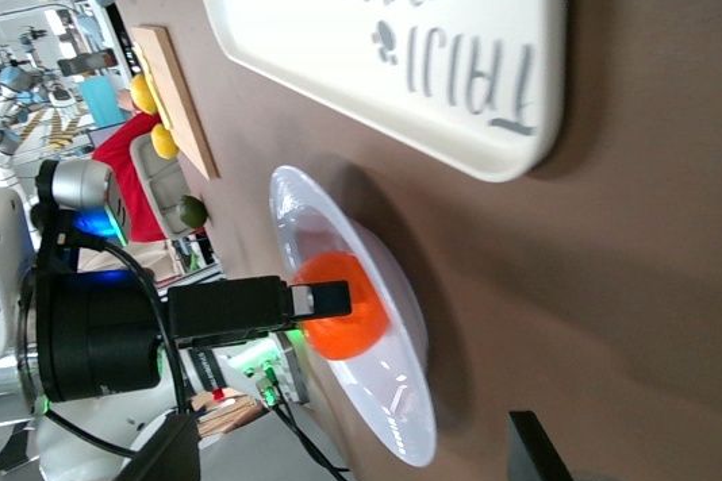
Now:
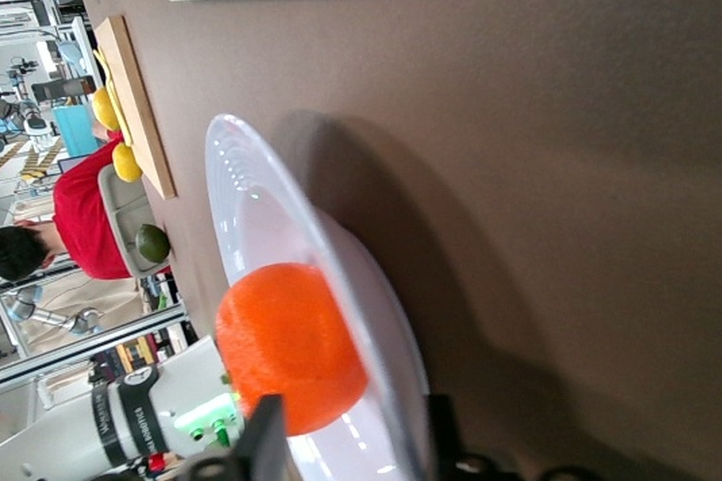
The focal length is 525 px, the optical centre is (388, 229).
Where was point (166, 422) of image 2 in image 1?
[224, 363]
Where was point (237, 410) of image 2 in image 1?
[280, 351]
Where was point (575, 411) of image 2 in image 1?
[487, 334]
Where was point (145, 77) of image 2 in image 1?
[189, 81]
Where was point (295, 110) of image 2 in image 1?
[330, 152]
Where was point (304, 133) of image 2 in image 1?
[337, 167]
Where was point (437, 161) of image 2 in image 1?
[416, 205]
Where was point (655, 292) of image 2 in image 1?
[506, 280]
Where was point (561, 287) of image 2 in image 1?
[475, 275]
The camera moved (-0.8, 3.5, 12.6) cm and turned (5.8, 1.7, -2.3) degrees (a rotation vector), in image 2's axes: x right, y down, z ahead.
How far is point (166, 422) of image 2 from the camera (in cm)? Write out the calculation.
Match in image 1: (224, 363)
Lens distortion: small
Corrected for the turn = (224, 363) rotated by (-5.8, -1.7, 2.3) degrees = (195, 416)
Disparity in x = 195 − 166 = 29 px
Pixels from centre = 195 − 388 = -193 px
Depth = (focal length × move right − pixels from centre × move ahead) / disparity = (525 × (-0.8) − (-193) × 12.6) / 29 = (-420 − (-2431.8)) / 29 = 2011.8 / 29 = 69.4 cm
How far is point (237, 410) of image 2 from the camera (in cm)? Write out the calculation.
Match in image 1: (280, 351)
Lens distortion: small
Corrected for the turn = (280, 351) rotated by (-5.8, -1.7, 2.3) degrees = (254, 405)
Disparity in x = 254 − 237 = 17 px
Pixels from centre = 254 − 388 = -134 px
Depth = (focal length × move right − pixels from centre × move ahead) / disparity = (525 × (-0.8) − (-134) × 12.6) / 17 = (-420 − (-1688.4)) / 17 = 1268.4 / 17 = 74.6 cm
